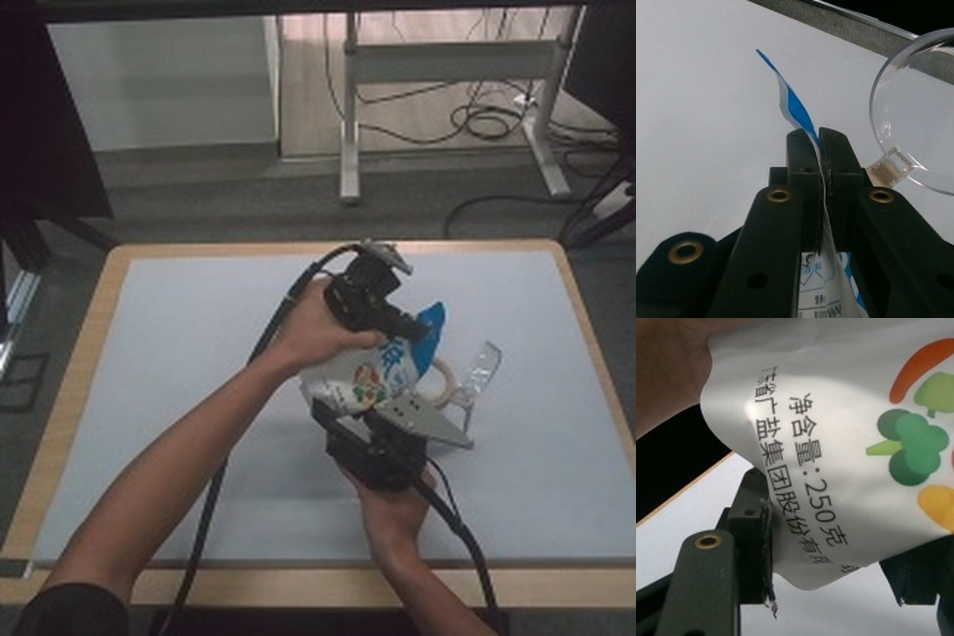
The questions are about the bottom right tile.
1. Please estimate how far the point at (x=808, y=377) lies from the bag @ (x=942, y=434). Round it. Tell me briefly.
About 3 centimetres, straight-line.
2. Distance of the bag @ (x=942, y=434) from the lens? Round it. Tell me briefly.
7 centimetres or so.
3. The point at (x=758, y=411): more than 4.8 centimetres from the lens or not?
yep
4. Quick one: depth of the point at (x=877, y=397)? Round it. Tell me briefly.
7 centimetres from the camera.
